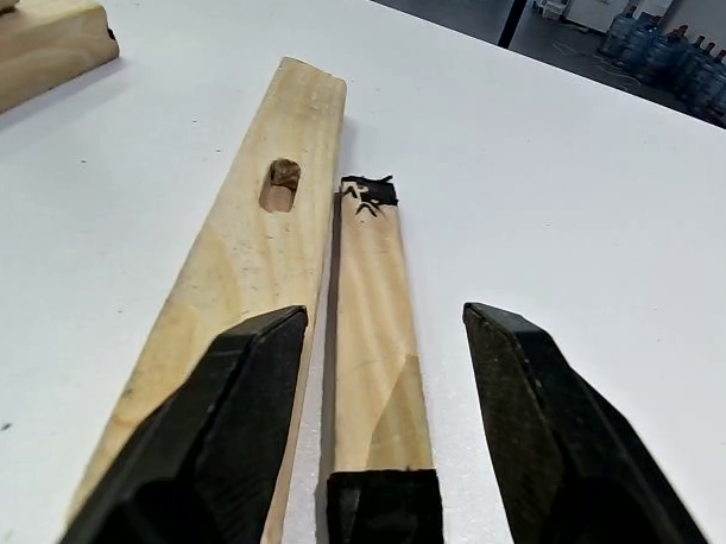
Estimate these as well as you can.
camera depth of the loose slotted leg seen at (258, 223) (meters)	0.127
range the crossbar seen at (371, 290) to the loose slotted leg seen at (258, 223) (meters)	0.046
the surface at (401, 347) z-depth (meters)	0.108
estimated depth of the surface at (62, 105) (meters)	0.177
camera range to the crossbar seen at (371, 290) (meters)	0.121
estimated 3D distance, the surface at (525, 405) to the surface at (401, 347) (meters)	0.049
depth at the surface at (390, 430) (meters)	0.089
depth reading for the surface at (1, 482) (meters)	0.080
